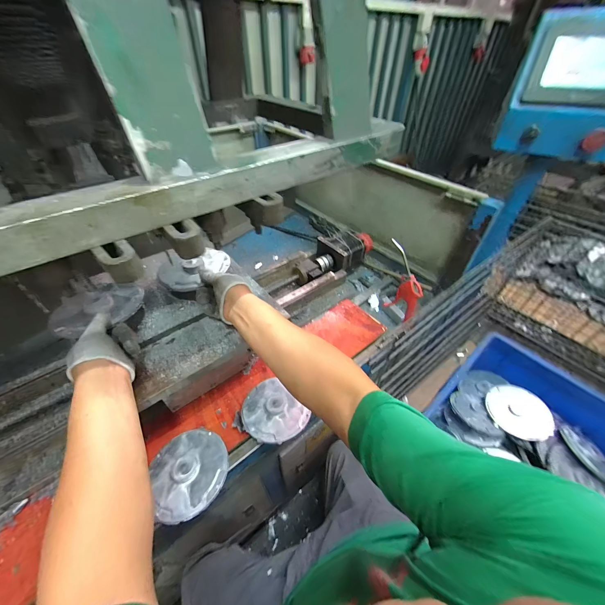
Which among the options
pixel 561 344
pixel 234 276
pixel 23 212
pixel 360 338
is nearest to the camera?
pixel 23 212

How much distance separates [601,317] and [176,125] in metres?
2.91

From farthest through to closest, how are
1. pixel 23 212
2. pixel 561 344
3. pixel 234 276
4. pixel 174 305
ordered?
1. pixel 561 344
2. pixel 174 305
3. pixel 234 276
4. pixel 23 212

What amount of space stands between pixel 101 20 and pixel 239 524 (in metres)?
0.96

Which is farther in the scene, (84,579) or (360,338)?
(360,338)

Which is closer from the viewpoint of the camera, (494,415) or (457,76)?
(494,415)

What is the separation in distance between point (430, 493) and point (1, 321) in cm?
100.1

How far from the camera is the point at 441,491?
8.71 inches

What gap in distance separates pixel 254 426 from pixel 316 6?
0.61 metres

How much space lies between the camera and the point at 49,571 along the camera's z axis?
0.23 meters

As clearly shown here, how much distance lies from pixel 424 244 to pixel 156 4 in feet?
2.64

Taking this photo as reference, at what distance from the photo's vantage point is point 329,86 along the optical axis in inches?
12.68

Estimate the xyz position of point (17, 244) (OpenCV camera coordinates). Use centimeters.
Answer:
(-21.8, -4.4, 20.3)

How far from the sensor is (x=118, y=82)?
0.703ft

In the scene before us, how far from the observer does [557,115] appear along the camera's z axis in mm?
584

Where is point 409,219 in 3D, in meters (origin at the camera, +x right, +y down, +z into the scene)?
(0.345, -0.268, 0.856)

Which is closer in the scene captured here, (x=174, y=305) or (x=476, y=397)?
(x=174, y=305)

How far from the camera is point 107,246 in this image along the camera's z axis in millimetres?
243

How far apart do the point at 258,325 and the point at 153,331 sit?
0.699 feet

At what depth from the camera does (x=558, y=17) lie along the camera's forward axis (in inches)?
19.98

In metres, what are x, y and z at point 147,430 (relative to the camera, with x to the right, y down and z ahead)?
(-0.310, 0.256, 0.530)

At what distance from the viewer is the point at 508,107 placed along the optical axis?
23.68 inches

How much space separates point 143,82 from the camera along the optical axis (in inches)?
8.83
